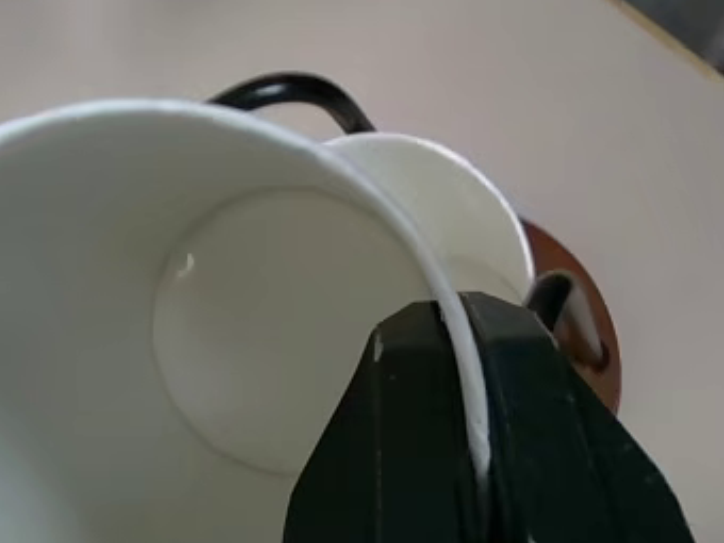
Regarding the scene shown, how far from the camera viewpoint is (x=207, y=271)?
0.14 metres

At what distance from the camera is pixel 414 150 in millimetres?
186

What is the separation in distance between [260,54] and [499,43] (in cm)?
8.6

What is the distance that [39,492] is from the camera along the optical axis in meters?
0.11

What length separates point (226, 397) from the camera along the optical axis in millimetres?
147

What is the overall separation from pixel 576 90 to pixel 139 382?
0.19m

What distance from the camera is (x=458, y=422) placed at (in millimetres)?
70

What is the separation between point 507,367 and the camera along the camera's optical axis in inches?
2.88

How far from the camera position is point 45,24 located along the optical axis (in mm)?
329

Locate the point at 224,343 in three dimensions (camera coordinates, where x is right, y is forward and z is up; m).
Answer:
(-0.024, 0.145, -0.012)

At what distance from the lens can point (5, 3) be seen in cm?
33.7

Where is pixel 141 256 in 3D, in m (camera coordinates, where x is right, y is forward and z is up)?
(-0.035, 0.134, 0.002)

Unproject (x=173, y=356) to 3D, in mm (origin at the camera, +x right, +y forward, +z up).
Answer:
(-33, 146, -15)

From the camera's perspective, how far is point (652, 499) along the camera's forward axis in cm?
6.5

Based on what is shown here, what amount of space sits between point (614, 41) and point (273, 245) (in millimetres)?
180

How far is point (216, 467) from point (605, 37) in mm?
200

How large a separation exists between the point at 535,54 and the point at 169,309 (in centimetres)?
18.1
